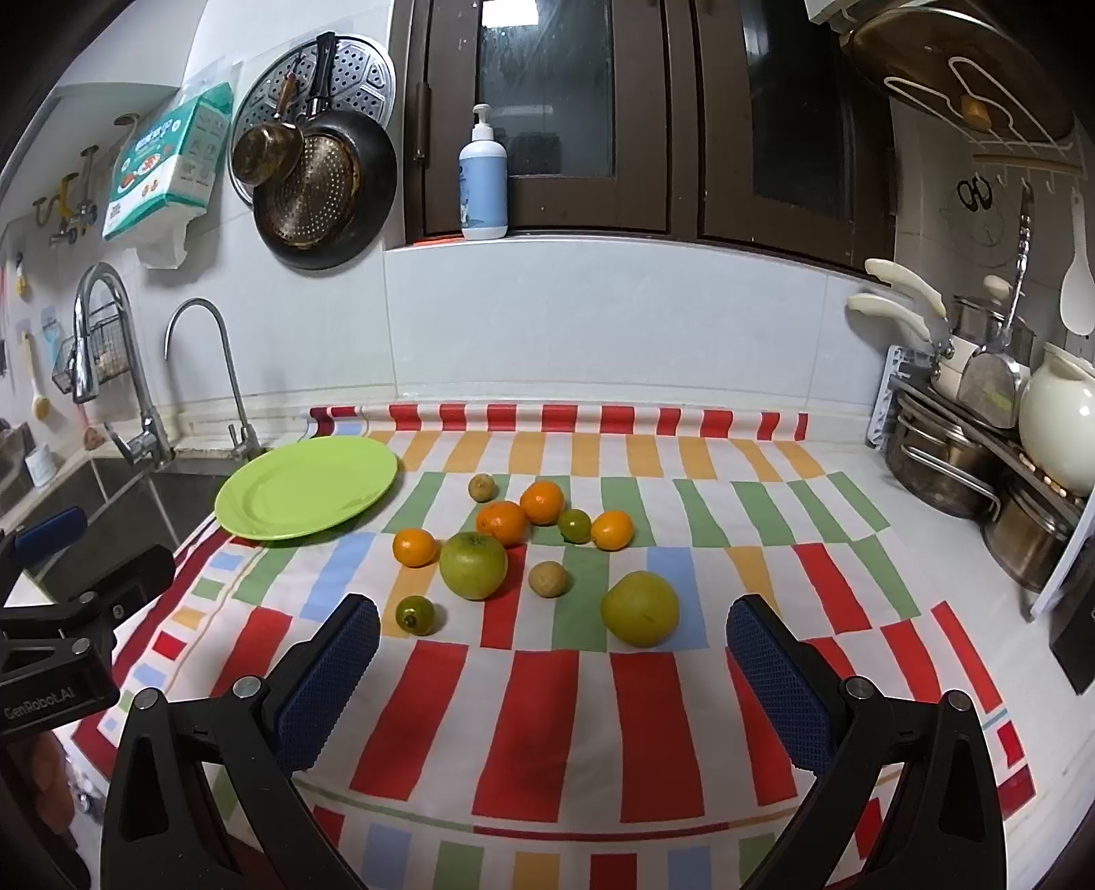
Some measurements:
<question>Sliding a ruler held flat across the picture from its bottom edge upward, which of the large green apple @ (474, 565) or the pump bottle @ (483, 179) does the ruler reach first?
Options: the large green apple | the pump bottle</question>
<answer>the large green apple</answer>
<question>Which way does the empty green plate @ (308, 488) travel if it's shoved inward, toward the photo's middle, right or left?
Options: right | left</question>
<answer>right</answer>
<question>With a depth crop keeping only points farther than some threshold, which of the large green apple @ (474, 565) or the pump bottle @ (483, 179) could be kept while the other is removed?
Options: the pump bottle | the large green apple</question>
<answer>the pump bottle</answer>
<question>For a time-of-flight sensor at the lens, would the pump bottle @ (483, 179) or the yellow-green apple @ (638, 610) return its echo earlier? Answer the yellow-green apple @ (638, 610) or the pump bottle @ (483, 179).
Options: the yellow-green apple | the pump bottle</question>
<answer>the yellow-green apple</answer>
